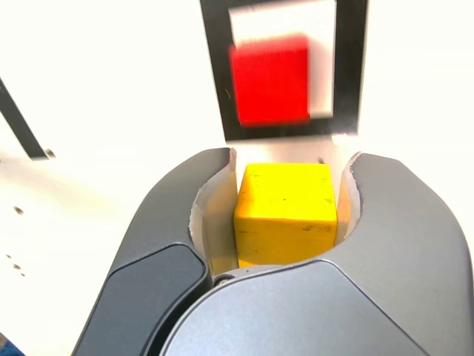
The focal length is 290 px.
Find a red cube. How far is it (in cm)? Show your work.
Pixel: (269, 67)
Opposite edges: (234, 84), (307, 79)
Size in pixels = √((307 − 234)² + (84 − 79)²) = 73 px
Real size ≈ 3.9 cm
Depth = focal length × real size ÷ size in pixels = 290 × 3.9 ÷ 73 = 15.5 cm
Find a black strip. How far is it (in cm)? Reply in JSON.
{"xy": [32, 142], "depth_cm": 25.7}
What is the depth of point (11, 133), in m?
0.255
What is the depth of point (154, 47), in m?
0.195
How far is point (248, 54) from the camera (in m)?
0.151
